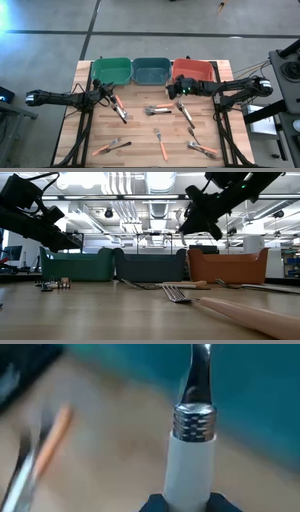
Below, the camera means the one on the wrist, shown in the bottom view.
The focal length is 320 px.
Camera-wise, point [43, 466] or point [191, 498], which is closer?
Point [191, 498] is closer to the camera.
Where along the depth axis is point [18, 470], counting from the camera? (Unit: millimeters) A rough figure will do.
That's 449mm.
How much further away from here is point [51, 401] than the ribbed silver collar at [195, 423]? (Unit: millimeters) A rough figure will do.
by 431mm
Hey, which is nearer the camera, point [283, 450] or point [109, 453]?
Point [283, 450] is nearer the lens.
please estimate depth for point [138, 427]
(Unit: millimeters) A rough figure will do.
Estimated at 385mm.
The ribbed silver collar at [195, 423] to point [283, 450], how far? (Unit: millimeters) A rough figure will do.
That's roughly 214mm.
